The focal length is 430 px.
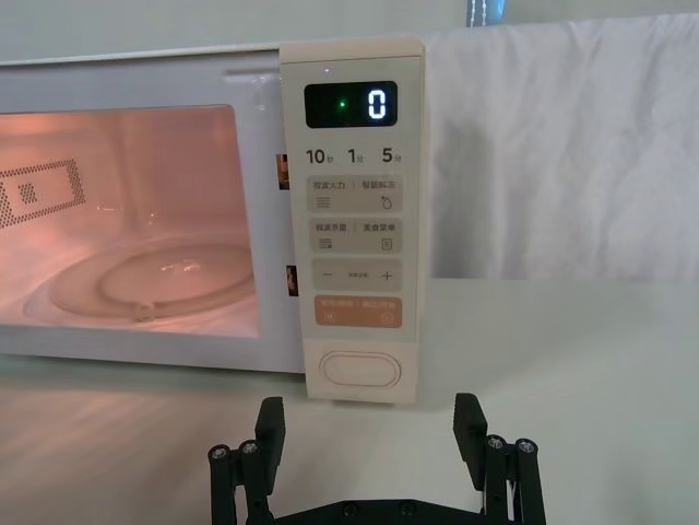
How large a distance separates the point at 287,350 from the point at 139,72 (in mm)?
201

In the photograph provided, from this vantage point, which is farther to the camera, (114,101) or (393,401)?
(393,401)

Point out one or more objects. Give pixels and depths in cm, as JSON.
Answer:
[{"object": "plain cream button", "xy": [359, 369], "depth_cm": 30.8}, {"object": "display", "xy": [350, 106], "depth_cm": 24.3}, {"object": "orange key", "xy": [359, 312], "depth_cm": 29.1}]

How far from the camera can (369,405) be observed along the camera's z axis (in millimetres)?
333

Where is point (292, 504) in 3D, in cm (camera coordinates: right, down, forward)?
(-3.4, 14.3, 25.5)

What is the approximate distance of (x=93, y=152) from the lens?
0.534 metres

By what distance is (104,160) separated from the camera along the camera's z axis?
21.77 inches

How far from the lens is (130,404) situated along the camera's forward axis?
1.112 ft

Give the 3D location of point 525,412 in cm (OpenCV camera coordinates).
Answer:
(13.4, 11.2, 32.3)

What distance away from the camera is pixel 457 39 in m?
0.554

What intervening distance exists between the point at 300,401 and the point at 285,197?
6.49 inches

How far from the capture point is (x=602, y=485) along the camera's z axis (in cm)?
26.2

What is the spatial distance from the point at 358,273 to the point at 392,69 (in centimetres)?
12.3

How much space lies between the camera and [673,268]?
0.602 m

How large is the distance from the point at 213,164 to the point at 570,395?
1.627 ft

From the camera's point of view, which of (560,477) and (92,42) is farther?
(92,42)

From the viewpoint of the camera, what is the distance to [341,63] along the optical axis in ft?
0.772

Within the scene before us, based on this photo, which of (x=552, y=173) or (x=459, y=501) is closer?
(x=459, y=501)
